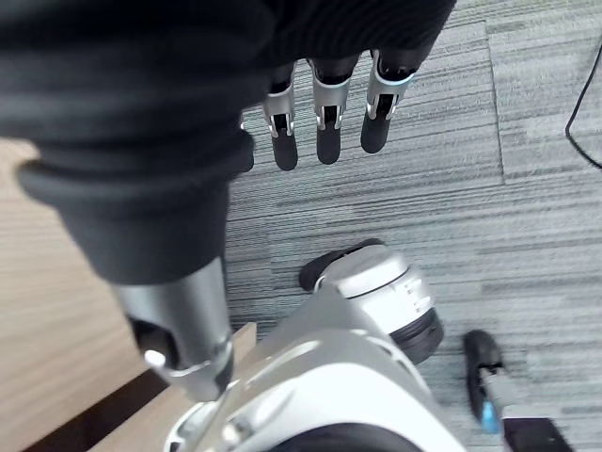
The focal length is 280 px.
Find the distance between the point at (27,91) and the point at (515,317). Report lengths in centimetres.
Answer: 68.8 cm
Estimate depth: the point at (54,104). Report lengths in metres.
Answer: 0.040 m
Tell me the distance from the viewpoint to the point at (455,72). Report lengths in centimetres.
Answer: 54.2 cm
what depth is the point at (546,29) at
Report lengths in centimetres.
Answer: 50.5 cm
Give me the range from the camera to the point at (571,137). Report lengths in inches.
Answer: 19.7 in
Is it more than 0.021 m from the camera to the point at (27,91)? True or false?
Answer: true
